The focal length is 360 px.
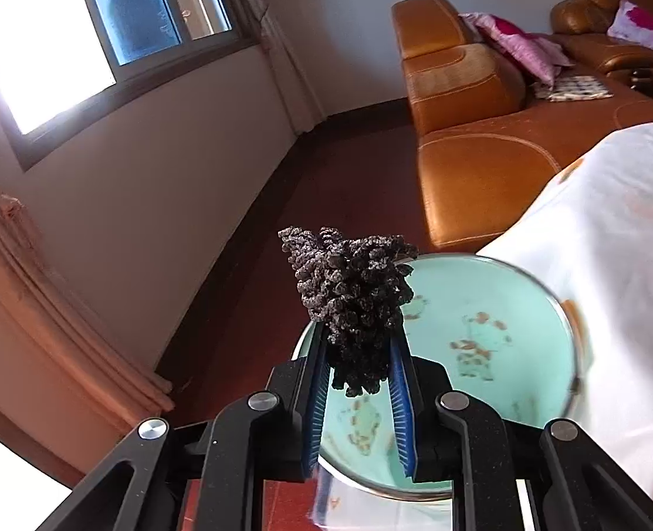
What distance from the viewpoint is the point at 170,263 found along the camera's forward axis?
4.156ft

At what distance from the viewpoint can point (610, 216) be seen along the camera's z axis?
25.6cm

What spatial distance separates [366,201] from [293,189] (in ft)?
1.899

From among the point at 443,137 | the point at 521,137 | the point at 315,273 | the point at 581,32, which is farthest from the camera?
the point at 581,32

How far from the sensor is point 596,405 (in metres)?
0.167

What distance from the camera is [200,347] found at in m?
1.275

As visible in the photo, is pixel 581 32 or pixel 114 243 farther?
pixel 581 32

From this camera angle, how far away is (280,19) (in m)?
2.170

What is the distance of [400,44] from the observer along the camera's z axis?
1246 millimetres

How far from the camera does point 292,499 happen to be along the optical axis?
0.746 metres

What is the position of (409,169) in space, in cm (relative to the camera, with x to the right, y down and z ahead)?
(43.3, -50.7, 183.2)

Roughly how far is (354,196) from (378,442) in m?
1.511

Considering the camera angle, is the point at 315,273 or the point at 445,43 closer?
the point at 315,273

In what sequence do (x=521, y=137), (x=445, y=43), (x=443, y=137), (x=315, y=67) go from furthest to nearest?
(x=315, y=67) → (x=445, y=43) → (x=443, y=137) → (x=521, y=137)

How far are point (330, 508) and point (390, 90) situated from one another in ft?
8.716

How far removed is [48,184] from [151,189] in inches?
17.50

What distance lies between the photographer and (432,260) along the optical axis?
13.04 inches

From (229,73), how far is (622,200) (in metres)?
1.954

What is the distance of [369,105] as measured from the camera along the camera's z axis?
2540 millimetres

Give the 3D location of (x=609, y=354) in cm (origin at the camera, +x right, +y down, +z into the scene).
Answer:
(17.6, 6.0, 17.2)

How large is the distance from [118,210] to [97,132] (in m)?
0.271

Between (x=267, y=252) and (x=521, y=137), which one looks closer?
(x=521, y=137)

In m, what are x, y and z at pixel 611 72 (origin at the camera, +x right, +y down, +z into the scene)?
(1.439, -0.973, 1.216)
